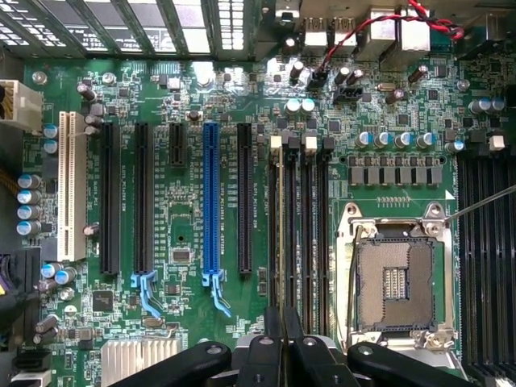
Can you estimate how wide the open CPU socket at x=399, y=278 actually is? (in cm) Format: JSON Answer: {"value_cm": 7.7}
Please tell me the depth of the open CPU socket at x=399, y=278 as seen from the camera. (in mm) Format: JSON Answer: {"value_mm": 202}
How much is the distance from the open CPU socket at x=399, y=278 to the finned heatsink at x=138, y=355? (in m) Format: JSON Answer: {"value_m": 0.168}
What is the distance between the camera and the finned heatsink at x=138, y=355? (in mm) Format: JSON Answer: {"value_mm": 188}
